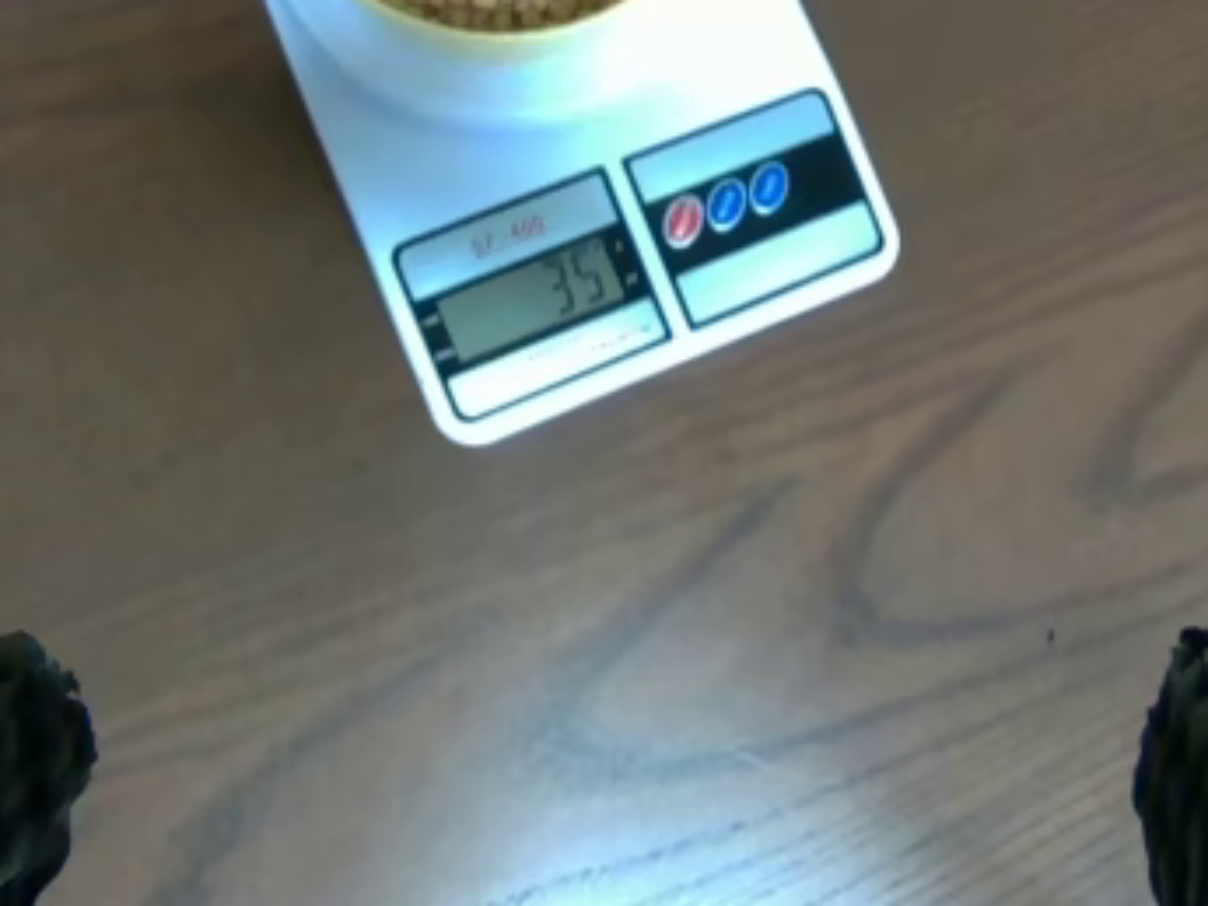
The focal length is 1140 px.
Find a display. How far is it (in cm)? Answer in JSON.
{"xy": [565, 285], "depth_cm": 33.3}
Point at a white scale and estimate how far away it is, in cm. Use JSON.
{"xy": [621, 201], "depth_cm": 33.8}
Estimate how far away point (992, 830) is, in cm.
33.5
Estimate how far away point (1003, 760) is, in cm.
33.9
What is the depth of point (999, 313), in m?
0.37
